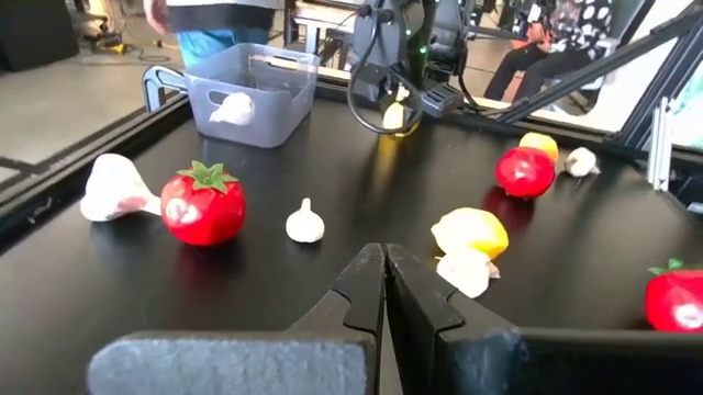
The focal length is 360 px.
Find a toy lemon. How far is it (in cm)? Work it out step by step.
Pixel: (469, 228)
Edge pixels: (432, 227), (507, 237)
Size in the image = √((507 − 432)² + (237 − 227)²) = 76 px
Physical size ≈ 6.9 cm
Depth = focal length × physical size ÷ size in the image = 360 × 6.9 ÷ 76 = 32.7 cm
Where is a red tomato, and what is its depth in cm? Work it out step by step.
Pixel: (203, 206)
Edge pixels: (174, 176), (234, 236)
Size in the image = √((234 − 174)² + (236 − 176)²) = 85 px
Physical size ≈ 6.9 cm
Depth = focal length × physical size ÷ size in the image = 360 × 6.9 ÷ 85 = 29.2 cm
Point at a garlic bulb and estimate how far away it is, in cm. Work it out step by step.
Pixel: (303, 224)
Edge pixels: (295, 211), (314, 241)
Size in the image = √((314 − 295)² + (241 − 211)²) = 36 px
Physical size ≈ 3.3 cm
Depth = focal length × physical size ÷ size in the image = 360 × 3.3 ÷ 36 = 33.0 cm
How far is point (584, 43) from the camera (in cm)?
258.8
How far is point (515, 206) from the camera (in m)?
0.437
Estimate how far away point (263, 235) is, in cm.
33.7
